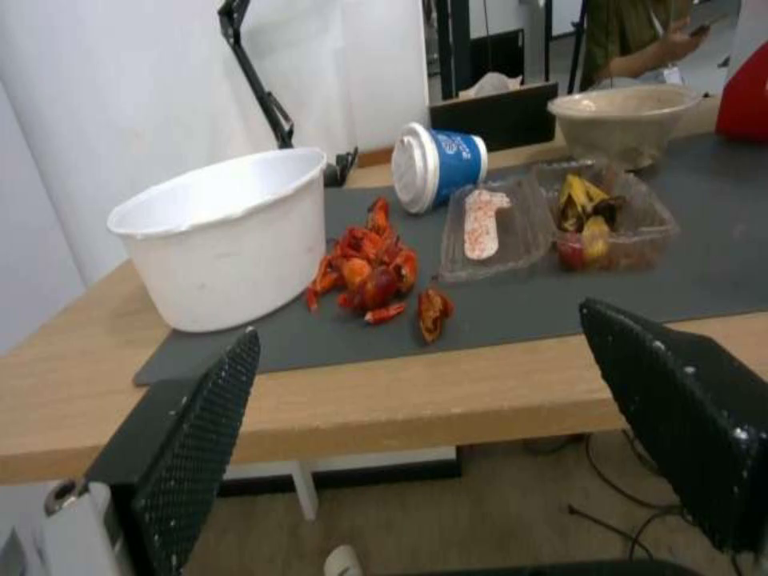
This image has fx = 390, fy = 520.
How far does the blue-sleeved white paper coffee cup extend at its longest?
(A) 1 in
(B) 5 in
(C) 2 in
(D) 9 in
(B)
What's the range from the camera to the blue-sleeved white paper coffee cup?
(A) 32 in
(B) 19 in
(B)
